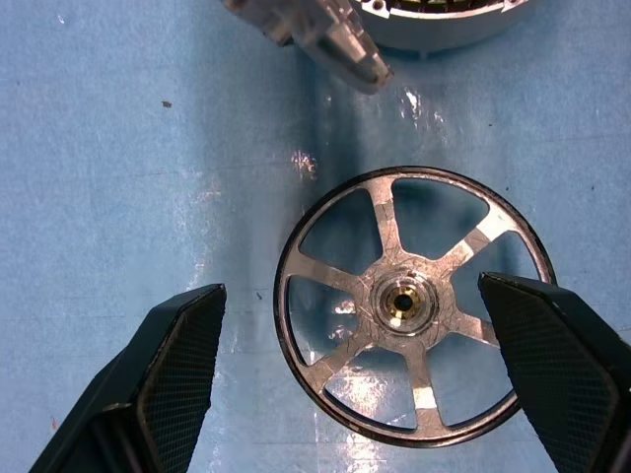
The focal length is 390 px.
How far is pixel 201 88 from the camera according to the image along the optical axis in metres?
0.138

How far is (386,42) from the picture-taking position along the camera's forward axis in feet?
0.381

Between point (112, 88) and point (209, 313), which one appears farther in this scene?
point (112, 88)

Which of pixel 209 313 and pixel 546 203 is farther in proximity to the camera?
pixel 546 203

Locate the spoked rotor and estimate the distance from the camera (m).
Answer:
(409, 305), 0.109 m

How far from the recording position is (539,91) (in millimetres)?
128

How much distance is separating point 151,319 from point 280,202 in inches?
2.70

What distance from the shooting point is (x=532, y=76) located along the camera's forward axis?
0.128m

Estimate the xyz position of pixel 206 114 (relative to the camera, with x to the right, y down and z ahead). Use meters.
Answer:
(-0.040, -0.045, 0.137)

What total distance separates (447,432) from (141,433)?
0.084 m

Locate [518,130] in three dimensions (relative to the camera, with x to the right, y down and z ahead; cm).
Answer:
(6.8, -3.8, 13.1)

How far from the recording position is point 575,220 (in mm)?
131

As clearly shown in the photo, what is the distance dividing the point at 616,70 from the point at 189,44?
14.6 cm

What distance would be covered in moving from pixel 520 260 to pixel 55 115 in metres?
0.179

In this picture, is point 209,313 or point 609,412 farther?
point 209,313

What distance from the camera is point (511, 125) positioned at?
0.430ft

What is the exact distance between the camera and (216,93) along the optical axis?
5.41 inches

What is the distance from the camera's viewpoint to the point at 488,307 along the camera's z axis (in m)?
0.098
